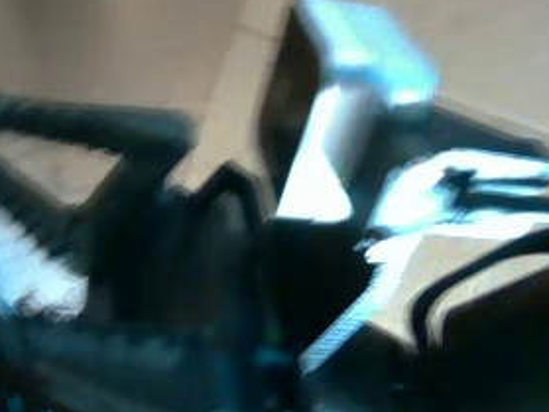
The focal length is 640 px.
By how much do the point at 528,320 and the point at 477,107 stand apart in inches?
27.46

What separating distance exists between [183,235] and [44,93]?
0.340 meters

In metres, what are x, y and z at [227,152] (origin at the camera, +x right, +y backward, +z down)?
(-0.070, -0.908, -0.074)

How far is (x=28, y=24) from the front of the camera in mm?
401

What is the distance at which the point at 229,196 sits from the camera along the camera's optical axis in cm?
17.9

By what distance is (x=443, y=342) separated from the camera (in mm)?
192

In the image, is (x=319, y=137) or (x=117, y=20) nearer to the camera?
(x=319, y=137)

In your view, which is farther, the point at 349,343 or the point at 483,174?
the point at 349,343

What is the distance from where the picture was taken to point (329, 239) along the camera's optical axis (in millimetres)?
147

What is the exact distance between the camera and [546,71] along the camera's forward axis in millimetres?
810

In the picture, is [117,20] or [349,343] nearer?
[349,343]

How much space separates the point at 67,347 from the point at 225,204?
77 millimetres

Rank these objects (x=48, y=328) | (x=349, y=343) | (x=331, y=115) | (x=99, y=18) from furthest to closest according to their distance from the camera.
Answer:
1. (x=99, y=18)
2. (x=349, y=343)
3. (x=331, y=115)
4. (x=48, y=328)

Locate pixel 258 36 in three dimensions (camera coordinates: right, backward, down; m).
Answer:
(-0.025, -0.862, -0.221)

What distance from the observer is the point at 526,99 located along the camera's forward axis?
82.2 cm

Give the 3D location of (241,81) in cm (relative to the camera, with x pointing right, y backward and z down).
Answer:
(-4.9, -88.0, -16.6)

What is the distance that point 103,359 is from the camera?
10.8 centimetres

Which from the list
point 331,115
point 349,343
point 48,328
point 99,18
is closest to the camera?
point 48,328

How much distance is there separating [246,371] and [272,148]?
0.171 feet

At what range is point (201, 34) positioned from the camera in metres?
0.750

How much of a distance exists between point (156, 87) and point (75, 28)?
21.5 cm

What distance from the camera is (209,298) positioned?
5.55 inches

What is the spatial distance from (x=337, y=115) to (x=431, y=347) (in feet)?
0.306
